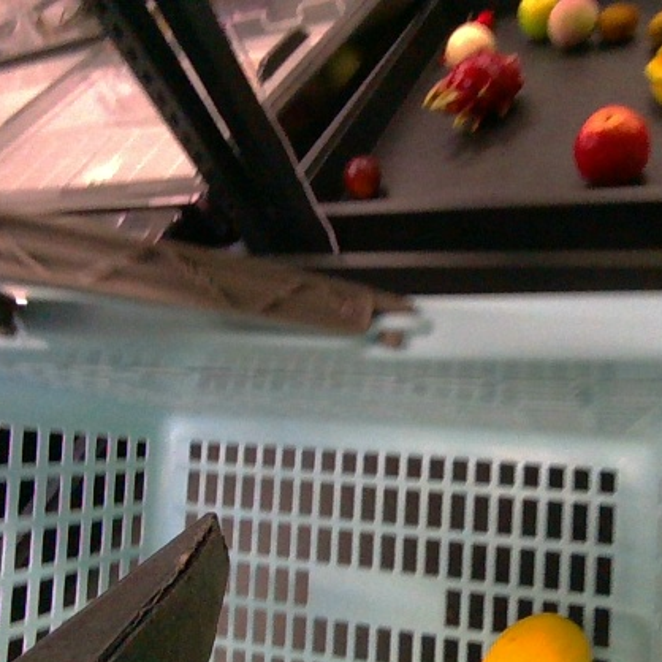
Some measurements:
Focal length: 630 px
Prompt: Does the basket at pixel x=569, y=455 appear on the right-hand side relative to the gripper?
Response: Yes.

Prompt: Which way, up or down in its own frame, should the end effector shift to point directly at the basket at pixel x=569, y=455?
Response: Down.

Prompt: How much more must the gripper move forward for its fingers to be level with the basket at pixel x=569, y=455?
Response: About 8.7in.

